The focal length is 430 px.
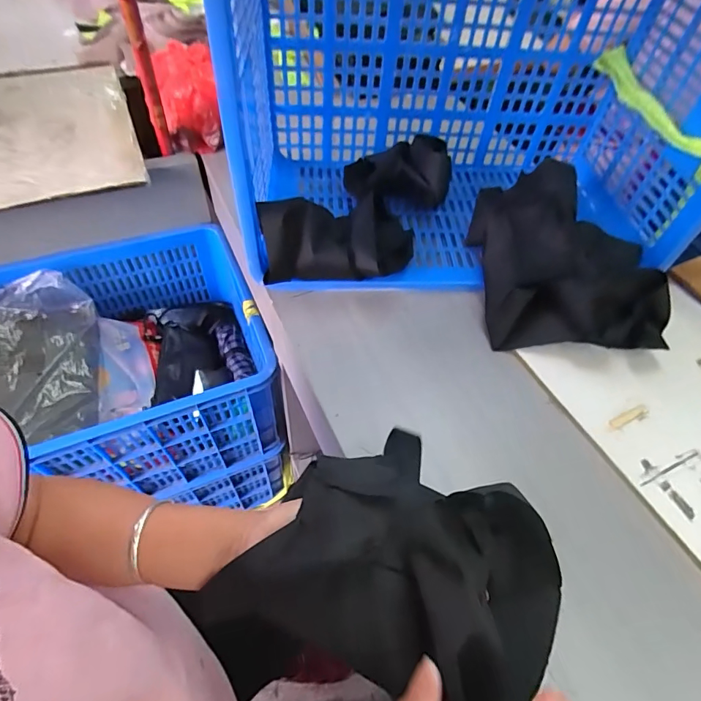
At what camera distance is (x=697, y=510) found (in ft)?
1.52

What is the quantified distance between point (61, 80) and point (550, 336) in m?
1.05

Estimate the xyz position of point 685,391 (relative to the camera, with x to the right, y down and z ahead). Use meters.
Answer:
(0.427, 0.053, 0.553)

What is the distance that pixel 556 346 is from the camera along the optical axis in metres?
0.58

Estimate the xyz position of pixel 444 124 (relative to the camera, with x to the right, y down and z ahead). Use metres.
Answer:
(0.161, -0.386, 0.742)

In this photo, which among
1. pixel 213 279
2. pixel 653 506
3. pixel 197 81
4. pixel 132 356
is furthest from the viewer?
pixel 213 279

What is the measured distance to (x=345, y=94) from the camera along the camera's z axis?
69.8 centimetres

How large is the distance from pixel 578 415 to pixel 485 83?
544 mm

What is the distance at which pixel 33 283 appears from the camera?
808 millimetres

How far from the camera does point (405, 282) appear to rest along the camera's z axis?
0.63 meters

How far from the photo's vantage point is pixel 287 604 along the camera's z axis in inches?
11.97

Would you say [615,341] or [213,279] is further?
[213,279]

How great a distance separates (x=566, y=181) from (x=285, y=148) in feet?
1.50

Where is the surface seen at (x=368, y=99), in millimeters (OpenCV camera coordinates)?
(29, -409, 709)

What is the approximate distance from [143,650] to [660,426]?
0.57 metres

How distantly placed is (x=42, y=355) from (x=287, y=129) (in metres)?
0.58

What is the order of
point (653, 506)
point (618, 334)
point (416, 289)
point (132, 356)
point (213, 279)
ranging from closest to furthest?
point (653, 506) → point (618, 334) → point (416, 289) → point (132, 356) → point (213, 279)

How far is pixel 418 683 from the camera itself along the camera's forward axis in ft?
0.80

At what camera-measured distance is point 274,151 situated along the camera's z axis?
2.380ft

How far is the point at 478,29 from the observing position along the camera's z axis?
0.64 metres

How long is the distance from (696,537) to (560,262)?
34.2 cm

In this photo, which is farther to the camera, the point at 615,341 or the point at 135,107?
the point at 135,107
